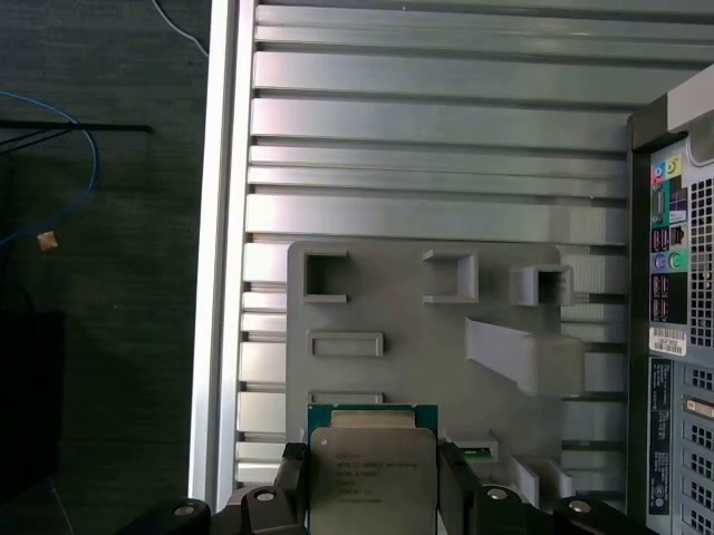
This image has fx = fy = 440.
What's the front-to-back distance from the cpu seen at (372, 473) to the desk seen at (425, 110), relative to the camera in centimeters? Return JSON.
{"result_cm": 22.0}
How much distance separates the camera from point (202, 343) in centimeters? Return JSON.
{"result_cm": 35.1}
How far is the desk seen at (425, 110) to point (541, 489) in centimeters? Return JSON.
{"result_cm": 30.9}
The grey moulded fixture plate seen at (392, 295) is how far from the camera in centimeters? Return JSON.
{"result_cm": 34.9}
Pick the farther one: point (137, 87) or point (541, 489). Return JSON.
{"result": "point (137, 87)"}
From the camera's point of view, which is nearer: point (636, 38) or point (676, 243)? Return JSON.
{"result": "point (676, 243)"}
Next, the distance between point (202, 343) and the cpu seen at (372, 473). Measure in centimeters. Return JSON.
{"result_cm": 24.7}
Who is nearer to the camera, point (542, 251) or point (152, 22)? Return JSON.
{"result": "point (542, 251)"}
